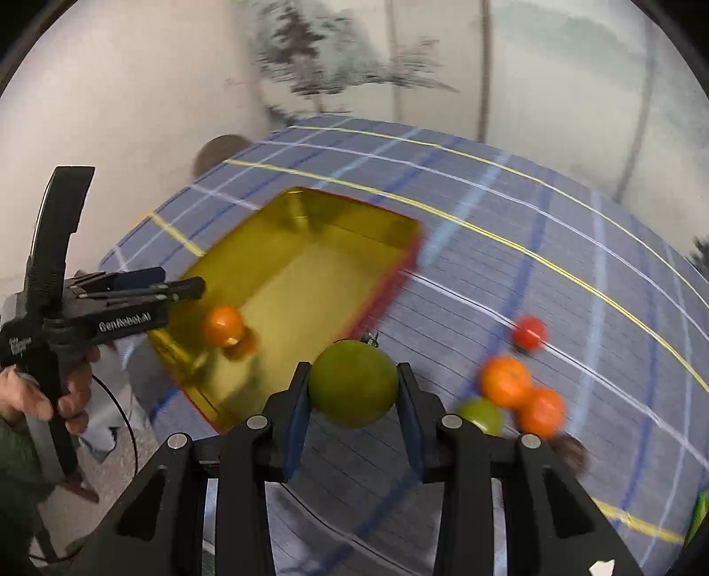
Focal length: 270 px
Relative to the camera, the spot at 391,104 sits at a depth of 97.8cm.
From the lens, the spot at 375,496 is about 15.1cm away.
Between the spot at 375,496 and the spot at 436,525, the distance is 5.0cm.
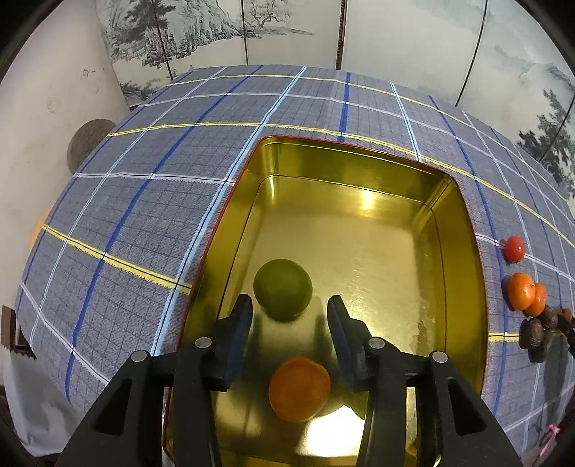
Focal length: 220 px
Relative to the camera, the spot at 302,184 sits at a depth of 19.9cm.
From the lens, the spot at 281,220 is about 18.1cm away.
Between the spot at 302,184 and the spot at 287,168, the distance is 2.1cm.
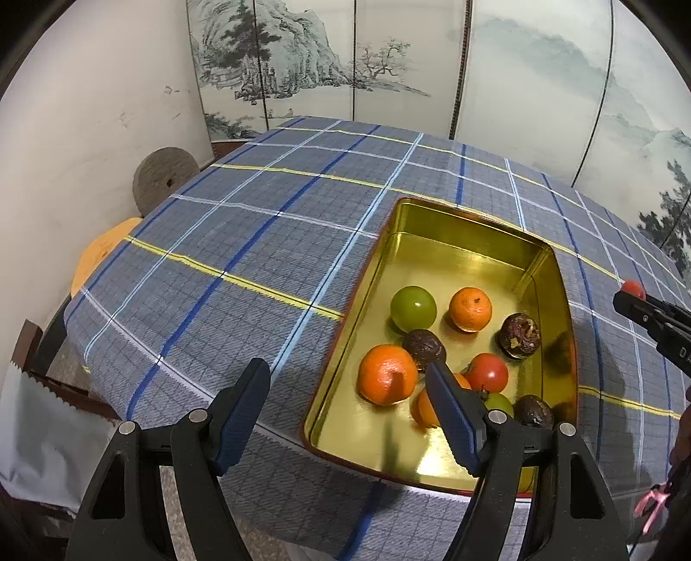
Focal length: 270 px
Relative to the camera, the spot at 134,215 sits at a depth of 111.0cm.
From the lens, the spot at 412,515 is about 12.4cm away.
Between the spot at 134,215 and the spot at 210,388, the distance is 153.9cm.
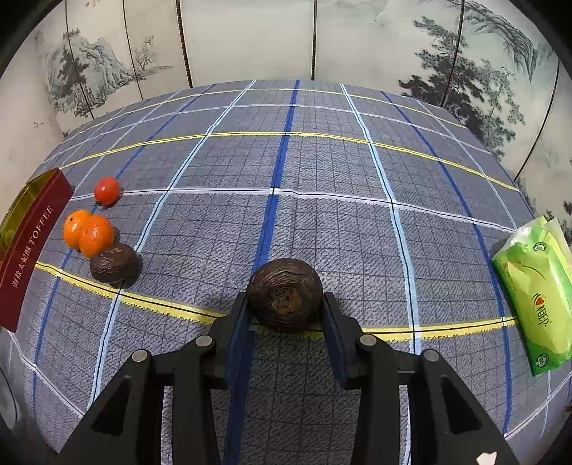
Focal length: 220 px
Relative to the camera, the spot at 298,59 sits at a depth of 58.4cm.
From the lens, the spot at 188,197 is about 18.0cm away.
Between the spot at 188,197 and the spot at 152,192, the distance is 4.8cm.
